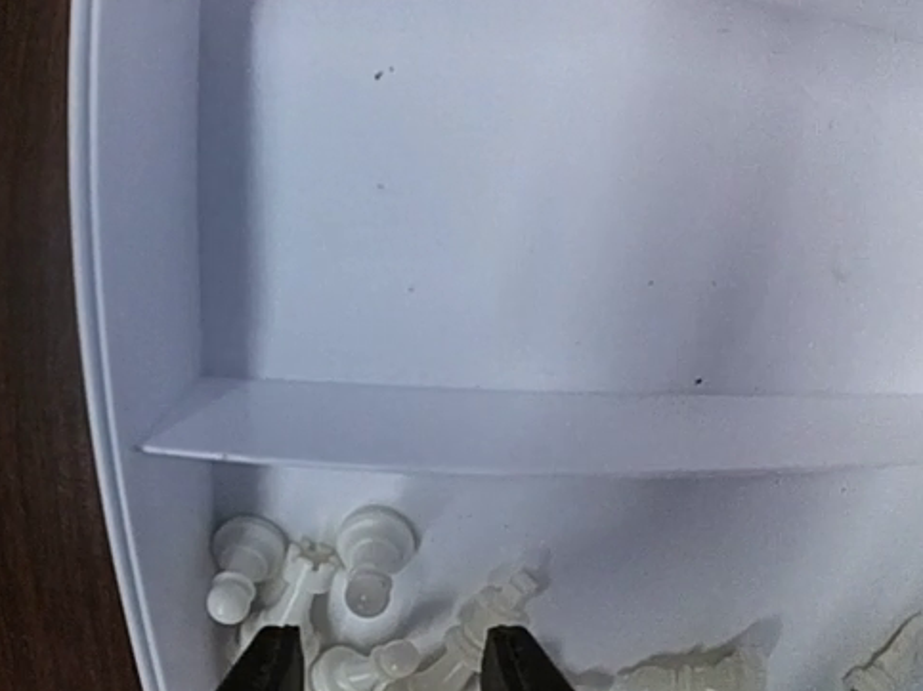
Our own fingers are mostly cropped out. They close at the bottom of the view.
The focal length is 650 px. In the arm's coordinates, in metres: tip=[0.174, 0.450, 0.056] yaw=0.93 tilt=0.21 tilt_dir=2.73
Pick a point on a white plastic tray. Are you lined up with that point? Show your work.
White plastic tray: pixel (528, 222)
Going straight down, the gripper lands at: (399, 555)
Offset right in the image ≈ 0.023 m
Offset up in the image ≈ 0.065 m
Image right, in the arm's axes = (cos(yaw), sin(yaw)) = (cos(0.93), sin(0.93)) = (0.598, 0.802)
Image up, in the arm's axes = (-sin(yaw), cos(yaw)) = (-0.802, 0.598)
Move = offset right × image right + offset up × image up = 0.023 × (0.598, 0.802) + 0.065 × (-0.802, 0.598) = (-0.038, 0.057) m
Target = tip + move = (0.174, 0.450) + (-0.038, 0.057) = (0.136, 0.507) m
Length of the move = √((-0.038)² + 0.057²) = 0.069 m
Lined up (within 0.02 m)? 0.069 ≥ 0.02, so no
